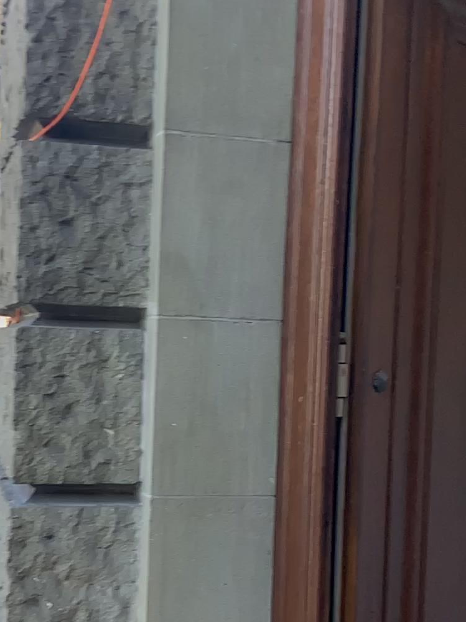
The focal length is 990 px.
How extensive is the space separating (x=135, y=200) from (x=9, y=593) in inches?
45.9

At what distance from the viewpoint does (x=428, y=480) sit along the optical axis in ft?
9.78

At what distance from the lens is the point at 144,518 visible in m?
2.78

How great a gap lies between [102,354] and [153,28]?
93 cm

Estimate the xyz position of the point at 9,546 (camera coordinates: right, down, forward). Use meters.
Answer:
(-0.63, 0.66, 2.72)

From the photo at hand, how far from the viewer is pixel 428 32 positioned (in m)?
2.97

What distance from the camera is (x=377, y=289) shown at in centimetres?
283

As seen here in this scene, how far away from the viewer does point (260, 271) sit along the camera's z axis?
286 centimetres

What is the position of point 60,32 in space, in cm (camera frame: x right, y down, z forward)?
(-48, -78, 281)

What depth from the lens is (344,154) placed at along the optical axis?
279cm

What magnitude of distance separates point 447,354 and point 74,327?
3.71 feet

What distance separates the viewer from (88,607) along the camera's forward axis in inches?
109

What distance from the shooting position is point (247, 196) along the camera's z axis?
285 cm

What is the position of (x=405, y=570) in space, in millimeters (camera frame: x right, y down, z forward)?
(504, 755, 2903)

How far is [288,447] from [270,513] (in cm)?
20

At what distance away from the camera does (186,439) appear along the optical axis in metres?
2.80
